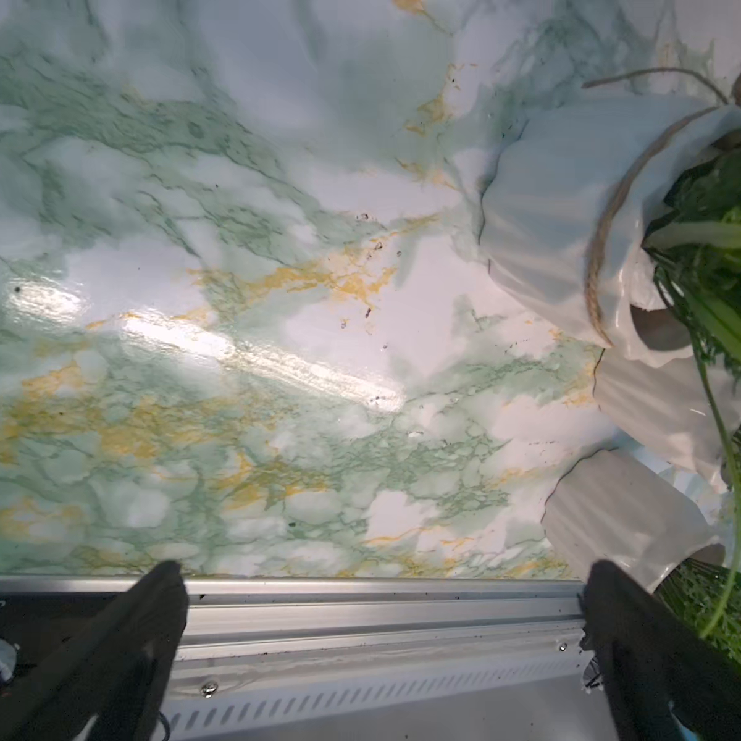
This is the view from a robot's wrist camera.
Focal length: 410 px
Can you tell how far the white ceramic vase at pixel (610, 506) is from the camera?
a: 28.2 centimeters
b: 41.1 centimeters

a

